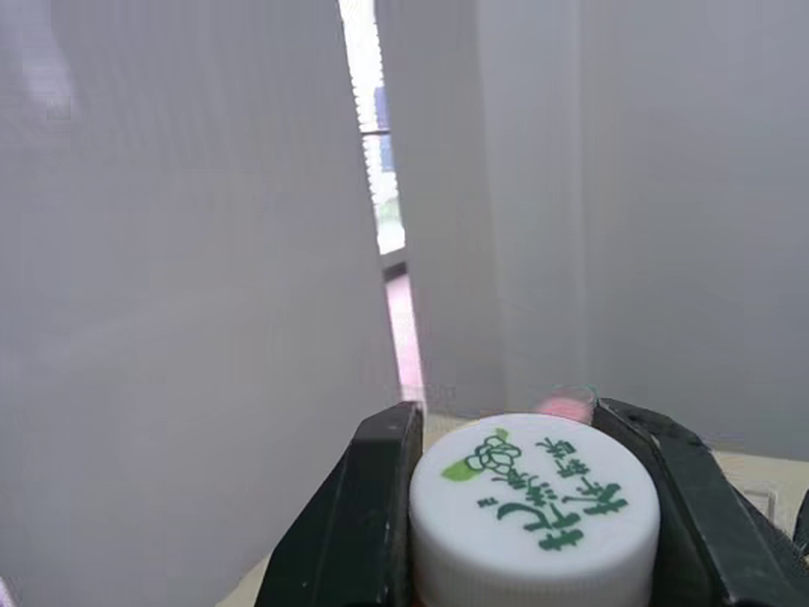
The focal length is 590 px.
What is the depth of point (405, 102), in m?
0.978
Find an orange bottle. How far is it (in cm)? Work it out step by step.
Pixel: (534, 511)
Opposite edges: (414, 567), (651, 567)
Span in the image = 651 - 414 = 237 px
True span: about 2.7 cm
Depth = focal length * true span / span in the image = 590 * 2.7 / 237 = 6.7 cm
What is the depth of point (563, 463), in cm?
7.6
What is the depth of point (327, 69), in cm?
87.8
